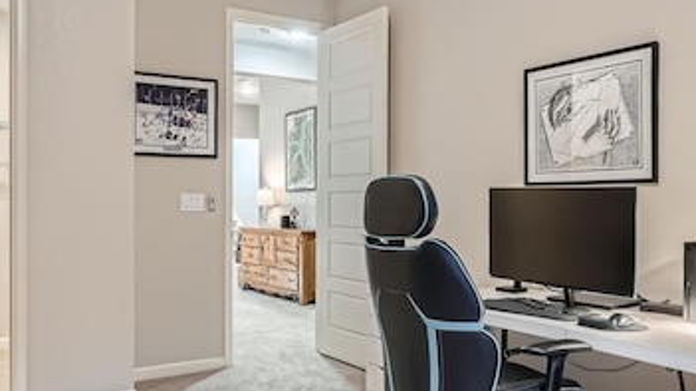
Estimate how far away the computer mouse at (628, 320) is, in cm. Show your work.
Edges: (609, 321), (645, 323)
True span ≈ 13.1 cm
Apparent span = √((645 - 609)² + (323 - 321)²) = 36 px
Focal length ≈ 620 px
Depth = focal length × true span / apparent span = 620 × 13.1 / 36 = 225.6 cm
